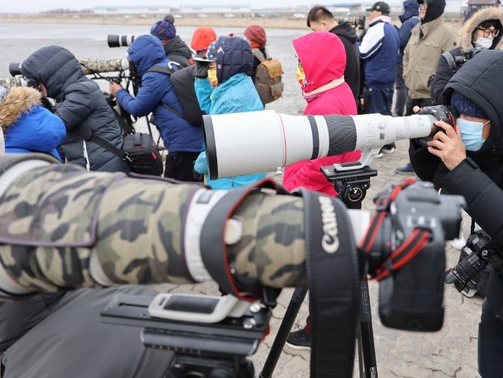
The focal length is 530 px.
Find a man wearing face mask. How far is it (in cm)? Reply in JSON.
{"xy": [471, 39], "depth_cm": 332.1}
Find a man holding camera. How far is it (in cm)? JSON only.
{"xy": [426, 53], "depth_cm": 390.3}
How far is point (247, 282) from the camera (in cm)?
93.6
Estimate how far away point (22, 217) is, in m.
0.926
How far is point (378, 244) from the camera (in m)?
0.941
